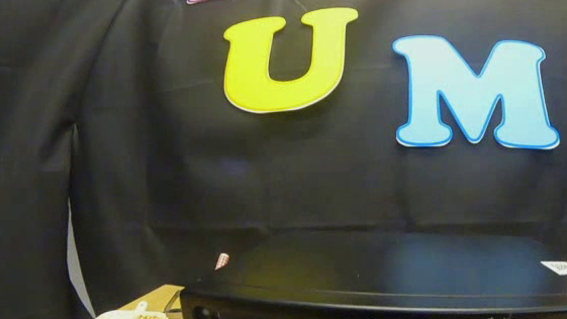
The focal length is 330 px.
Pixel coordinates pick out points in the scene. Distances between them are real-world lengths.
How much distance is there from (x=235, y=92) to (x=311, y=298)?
1.967ft

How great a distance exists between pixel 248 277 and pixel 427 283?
12.1cm

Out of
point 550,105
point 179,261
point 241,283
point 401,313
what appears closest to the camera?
point 401,313

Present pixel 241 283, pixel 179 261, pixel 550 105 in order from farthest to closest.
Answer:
pixel 179 261 > pixel 550 105 > pixel 241 283

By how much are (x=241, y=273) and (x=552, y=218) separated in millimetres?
586

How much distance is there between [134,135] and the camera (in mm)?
767

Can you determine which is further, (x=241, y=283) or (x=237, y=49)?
(x=237, y=49)

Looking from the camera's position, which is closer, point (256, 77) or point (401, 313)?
point (401, 313)

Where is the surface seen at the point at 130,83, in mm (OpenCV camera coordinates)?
(-432, -262, 801)

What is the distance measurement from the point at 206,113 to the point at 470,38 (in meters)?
0.58

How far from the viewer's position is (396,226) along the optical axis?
0.55m

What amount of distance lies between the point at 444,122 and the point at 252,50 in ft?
1.47

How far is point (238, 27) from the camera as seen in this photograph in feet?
2.41

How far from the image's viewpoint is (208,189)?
67.7 centimetres

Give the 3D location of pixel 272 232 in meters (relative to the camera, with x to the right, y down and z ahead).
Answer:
(-0.024, 0.159, 0.618)

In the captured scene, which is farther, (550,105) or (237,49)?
(237,49)

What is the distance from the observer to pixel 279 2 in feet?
2.39

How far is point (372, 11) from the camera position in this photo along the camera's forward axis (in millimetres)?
648

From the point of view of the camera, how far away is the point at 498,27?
0.55 meters

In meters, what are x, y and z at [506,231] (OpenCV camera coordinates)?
(0.407, 0.138, 0.482)

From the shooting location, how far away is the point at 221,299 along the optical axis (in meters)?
0.17

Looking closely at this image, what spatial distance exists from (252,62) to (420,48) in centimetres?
35.2

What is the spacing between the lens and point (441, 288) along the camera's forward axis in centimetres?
16.3
